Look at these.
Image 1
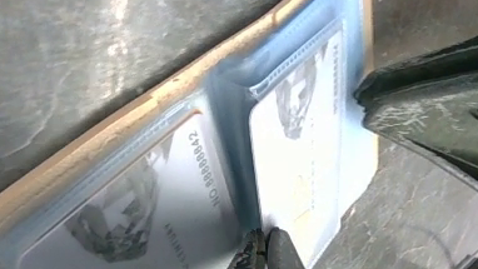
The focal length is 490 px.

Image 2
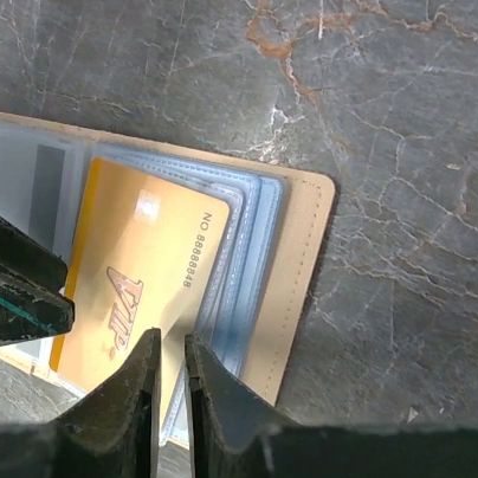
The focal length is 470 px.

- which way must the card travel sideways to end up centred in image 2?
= right
